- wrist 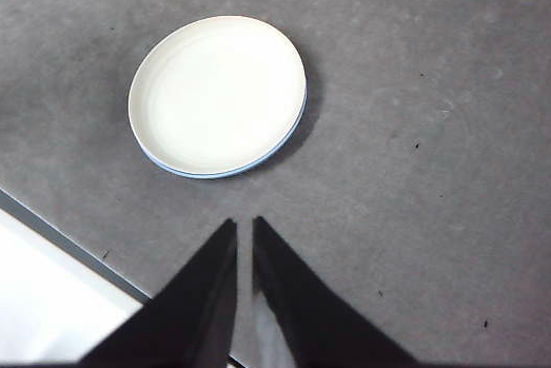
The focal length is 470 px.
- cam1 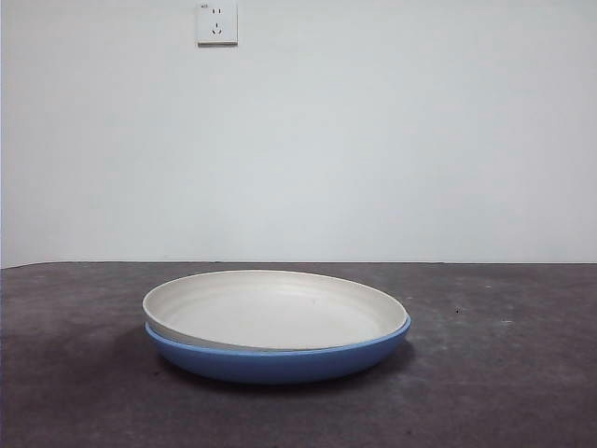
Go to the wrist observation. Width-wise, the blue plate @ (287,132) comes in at 20.2 centimeters.
